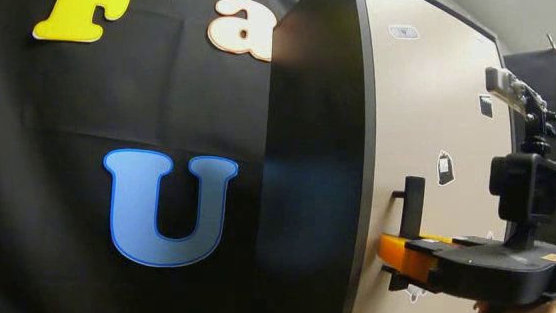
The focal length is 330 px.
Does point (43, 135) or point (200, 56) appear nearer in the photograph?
point (43, 135)

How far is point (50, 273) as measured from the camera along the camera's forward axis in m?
0.524

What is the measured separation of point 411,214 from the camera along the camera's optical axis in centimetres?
33.2

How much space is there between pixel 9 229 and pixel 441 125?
83.2 cm

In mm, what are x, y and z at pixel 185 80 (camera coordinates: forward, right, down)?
(752, -222, -219)

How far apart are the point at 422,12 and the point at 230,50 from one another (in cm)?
54.3

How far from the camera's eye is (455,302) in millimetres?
416

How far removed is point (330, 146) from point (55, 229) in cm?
58.5

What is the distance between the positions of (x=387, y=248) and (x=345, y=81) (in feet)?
0.795

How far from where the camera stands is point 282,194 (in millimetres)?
562

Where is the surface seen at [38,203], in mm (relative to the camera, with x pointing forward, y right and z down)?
(531, -502, 105)

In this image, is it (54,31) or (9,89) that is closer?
(9,89)

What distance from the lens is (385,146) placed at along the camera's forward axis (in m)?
0.370

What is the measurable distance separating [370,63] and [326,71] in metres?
0.095

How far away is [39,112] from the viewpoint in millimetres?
549

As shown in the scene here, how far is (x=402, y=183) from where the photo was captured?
1.227 feet

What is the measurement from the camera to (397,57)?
1.298 feet

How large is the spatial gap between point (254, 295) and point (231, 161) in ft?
1.204

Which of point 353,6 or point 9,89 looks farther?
point 9,89

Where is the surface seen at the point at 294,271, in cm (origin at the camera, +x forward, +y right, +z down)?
(47.3, 3.1, 20.3)

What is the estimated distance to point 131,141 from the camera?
0.662m
